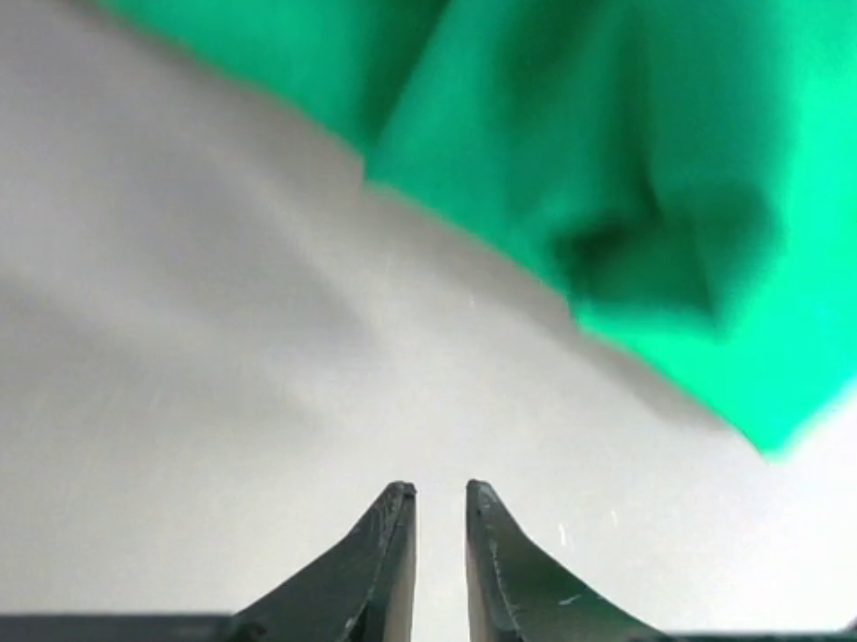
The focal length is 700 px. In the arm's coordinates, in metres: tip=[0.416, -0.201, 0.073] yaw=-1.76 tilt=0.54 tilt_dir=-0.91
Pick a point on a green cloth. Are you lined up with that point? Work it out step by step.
Green cloth: pixel (662, 144)
Spot straight below the gripper: (374, 405)
Gap right in the picture ≈ 0.047 m
Gap up in the picture ≈ 0.069 m
Picture right, in the arm's axes = (cos(yaw), sin(yaw)) = (cos(-1.76), sin(-1.76)) = (-0.188, -0.982)
Picture up, in the arm's axes = (-sin(yaw), cos(yaw)) = (0.982, -0.188)
Move = gap right × picture right + gap up × picture up = 0.047 × (-0.188, -0.982) + 0.069 × (0.982, -0.188) = (0.059, -0.059) m
Target = tip + move = (0.416, -0.201) + (0.059, -0.059) = (0.475, -0.260) m
Distance to move = √(0.059² + (-0.059)²) = 0.083 m
Lined up (within 0.02 m)? 0.083 ≥ 0.02, so no
